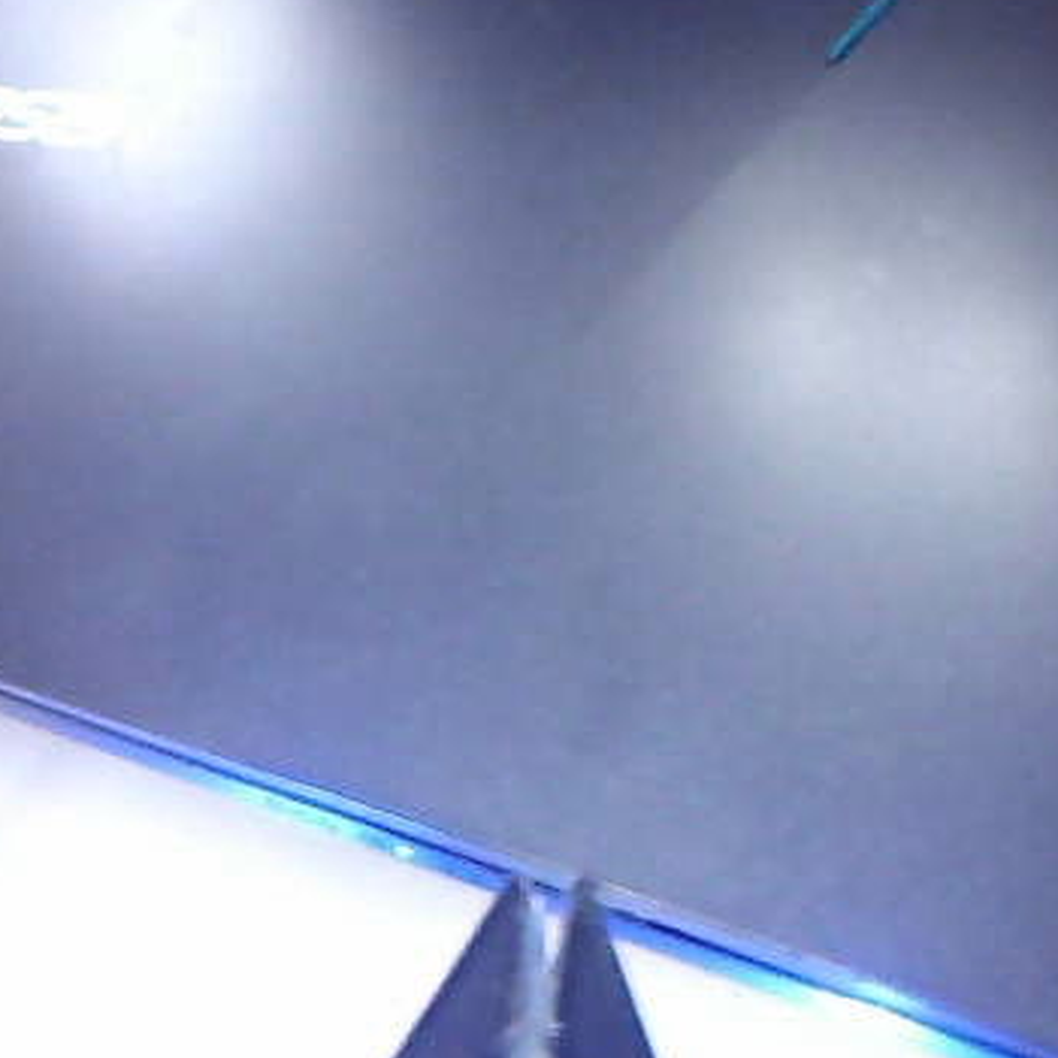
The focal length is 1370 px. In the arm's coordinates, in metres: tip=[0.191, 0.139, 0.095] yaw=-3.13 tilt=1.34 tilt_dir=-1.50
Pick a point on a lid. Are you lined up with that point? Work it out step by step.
Lid: at (748, 312)
Where the gripper would land, going straight down: (564, 925)
Offset right in the image ≈ 0.016 m
Offset up in the image ≈ 0.057 m
Image right, in the arm's axes = (cos(yaw), sin(yaw)) = (cos(-3.13), sin(-3.13)) = (-1.000, -0.012)
Image up, in the arm's axes = (-sin(yaw), cos(yaw)) = (0.012, -1.000)
Move = offset right × image right + offset up × image up = 0.016 × (-1.000, -0.012) + 0.057 × (0.012, -1.000) = (-0.015, -0.057) m
Target = tip + move = (0.191, 0.139) + (-0.015, -0.057) = (0.176, 0.082) m
Distance to move = √((-0.015)² + (-0.057)²) = 0.059 m
Lined up (within 0.02 m)? 0.059 ≥ 0.02, so no
